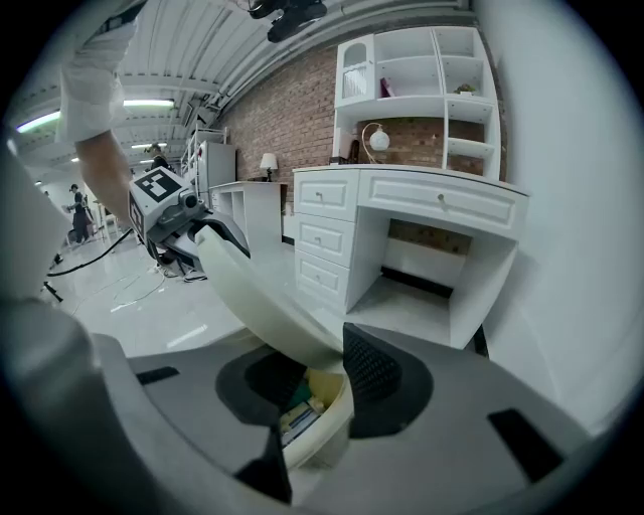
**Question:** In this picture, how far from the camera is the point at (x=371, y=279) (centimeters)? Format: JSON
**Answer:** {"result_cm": 108.7}

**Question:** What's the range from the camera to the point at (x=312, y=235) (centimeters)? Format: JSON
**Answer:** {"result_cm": 80.5}

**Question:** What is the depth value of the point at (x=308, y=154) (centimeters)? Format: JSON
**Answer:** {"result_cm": 144.6}

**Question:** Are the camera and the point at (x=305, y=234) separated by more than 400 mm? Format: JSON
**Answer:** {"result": true}

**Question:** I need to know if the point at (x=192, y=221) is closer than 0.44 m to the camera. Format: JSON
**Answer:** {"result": true}

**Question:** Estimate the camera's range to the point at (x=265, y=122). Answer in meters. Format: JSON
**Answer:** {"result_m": 1.682}

